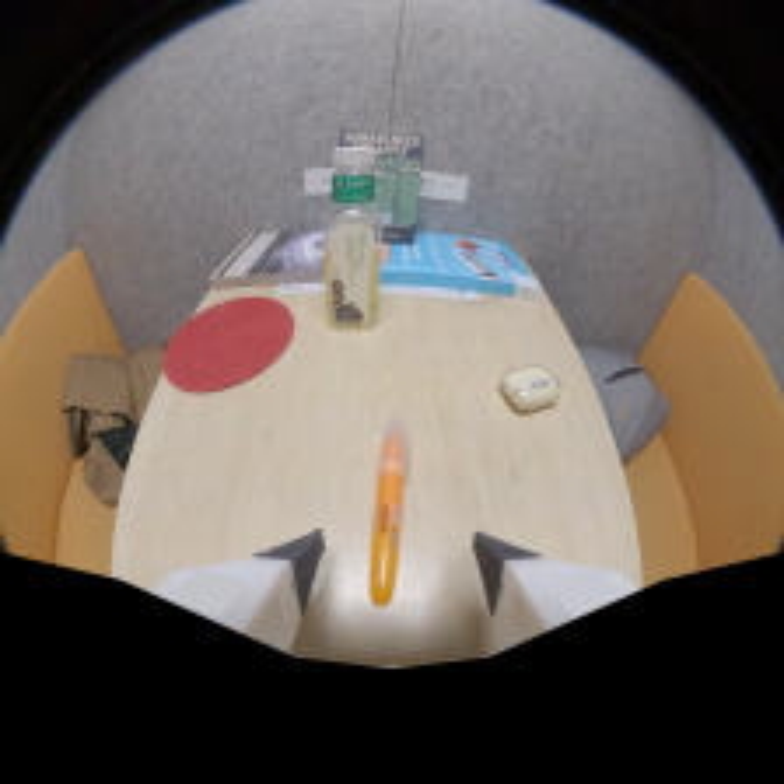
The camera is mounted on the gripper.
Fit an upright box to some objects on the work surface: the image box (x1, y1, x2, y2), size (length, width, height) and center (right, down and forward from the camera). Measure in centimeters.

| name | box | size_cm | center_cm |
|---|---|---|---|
| orange highlighter pen | [371, 420, 410, 606] | [12.6, 2.1, 2.2] | [-0.3, 8.0, 19.3] |

